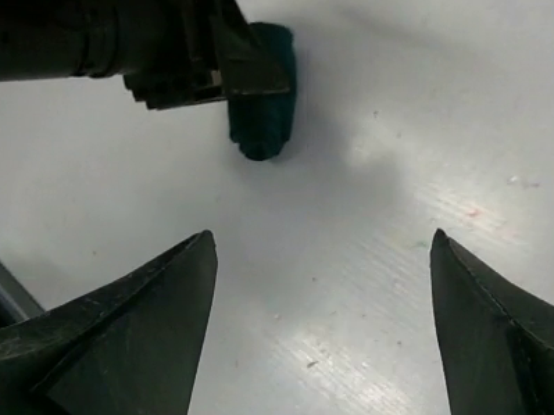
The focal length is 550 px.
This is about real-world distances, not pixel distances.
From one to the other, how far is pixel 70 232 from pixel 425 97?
336 millimetres

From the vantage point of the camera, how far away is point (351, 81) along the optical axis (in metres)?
0.41

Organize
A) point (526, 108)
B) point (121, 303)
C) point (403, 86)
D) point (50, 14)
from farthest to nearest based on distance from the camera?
1. point (403, 86)
2. point (526, 108)
3. point (50, 14)
4. point (121, 303)

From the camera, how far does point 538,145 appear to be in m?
0.33

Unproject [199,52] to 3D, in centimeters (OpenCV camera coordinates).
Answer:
(-4.6, -9.4, 33.1)

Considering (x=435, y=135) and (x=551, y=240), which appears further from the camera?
(x=435, y=135)

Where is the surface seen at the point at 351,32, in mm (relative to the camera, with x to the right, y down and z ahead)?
(58, -136, 416)

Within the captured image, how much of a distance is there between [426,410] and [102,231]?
312mm

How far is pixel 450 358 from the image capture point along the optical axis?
11.7cm

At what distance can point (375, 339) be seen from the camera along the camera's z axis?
350 mm

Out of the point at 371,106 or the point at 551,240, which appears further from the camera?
the point at 371,106

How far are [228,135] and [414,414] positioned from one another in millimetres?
254

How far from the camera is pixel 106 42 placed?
0.986 feet

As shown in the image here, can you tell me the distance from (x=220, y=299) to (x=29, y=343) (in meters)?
0.34

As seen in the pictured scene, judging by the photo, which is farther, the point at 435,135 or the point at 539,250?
the point at 435,135

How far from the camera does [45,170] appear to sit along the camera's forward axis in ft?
1.82

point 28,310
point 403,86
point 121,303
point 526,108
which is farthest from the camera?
point 28,310

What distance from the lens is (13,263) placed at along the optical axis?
541 millimetres

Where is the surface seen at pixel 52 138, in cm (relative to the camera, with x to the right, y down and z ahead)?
(-21.9, -6.9, 56.1)

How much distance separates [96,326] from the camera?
89mm

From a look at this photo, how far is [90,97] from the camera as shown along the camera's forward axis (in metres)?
0.55

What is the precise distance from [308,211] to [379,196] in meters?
0.06
